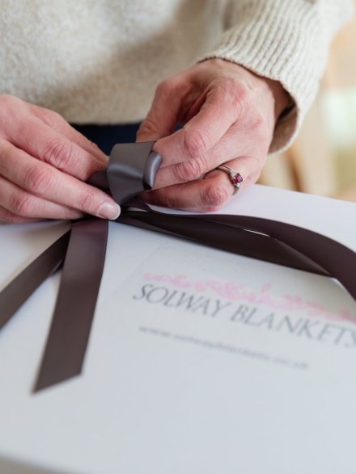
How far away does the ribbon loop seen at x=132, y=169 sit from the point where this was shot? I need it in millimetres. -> About 559 mm
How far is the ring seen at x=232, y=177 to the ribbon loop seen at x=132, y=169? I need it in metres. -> About 0.082 m
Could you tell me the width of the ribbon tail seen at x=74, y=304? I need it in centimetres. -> About 2.4 cm
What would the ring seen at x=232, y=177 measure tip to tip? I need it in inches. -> About 0.8 in
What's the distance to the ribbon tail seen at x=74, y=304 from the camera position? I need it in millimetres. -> About 529 mm
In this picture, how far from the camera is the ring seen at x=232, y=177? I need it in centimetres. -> About 60.2 cm
